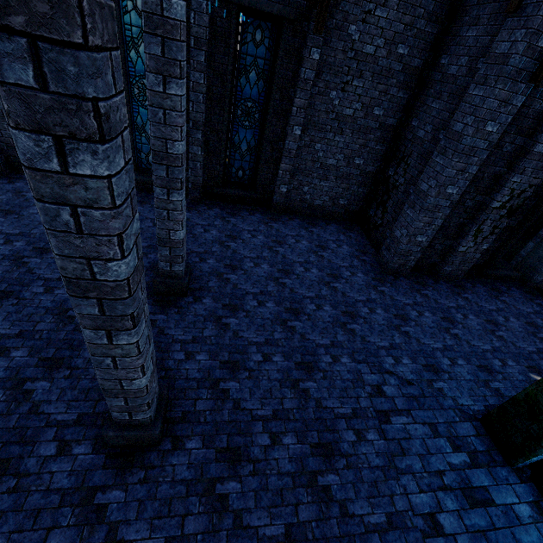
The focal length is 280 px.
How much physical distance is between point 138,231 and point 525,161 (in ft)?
29.5

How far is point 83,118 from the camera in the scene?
1447 millimetres

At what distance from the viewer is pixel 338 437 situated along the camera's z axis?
4.64 meters

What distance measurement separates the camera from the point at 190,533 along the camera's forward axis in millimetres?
3409

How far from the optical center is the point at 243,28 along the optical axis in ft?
24.6

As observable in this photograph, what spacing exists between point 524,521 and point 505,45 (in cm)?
860

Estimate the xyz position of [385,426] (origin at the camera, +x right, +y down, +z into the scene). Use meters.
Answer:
(2.07, 2.80, 4.97)

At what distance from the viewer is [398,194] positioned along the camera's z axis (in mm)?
8946

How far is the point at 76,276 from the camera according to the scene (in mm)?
2058

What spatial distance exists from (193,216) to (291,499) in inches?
309

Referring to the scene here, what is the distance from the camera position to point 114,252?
6.48ft

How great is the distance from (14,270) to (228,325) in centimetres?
480

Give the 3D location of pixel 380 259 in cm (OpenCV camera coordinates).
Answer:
(361, -38, 911)

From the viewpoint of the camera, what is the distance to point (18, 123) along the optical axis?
4.70ft

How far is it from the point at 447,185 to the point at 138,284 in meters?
7.64

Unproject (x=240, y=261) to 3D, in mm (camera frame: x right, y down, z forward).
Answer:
(-861, -279, 7818)

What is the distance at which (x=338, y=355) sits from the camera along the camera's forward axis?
235 inches

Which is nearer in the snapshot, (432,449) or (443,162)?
(432,449)

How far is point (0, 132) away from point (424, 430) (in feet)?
43.8

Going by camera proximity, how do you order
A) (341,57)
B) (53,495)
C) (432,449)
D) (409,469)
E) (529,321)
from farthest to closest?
(529,321), (341,57), (432,449), (409,469), (53,495)

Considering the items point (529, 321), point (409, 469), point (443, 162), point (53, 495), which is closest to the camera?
point (53, 495)

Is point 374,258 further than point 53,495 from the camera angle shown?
Yes

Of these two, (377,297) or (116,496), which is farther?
(377,297)
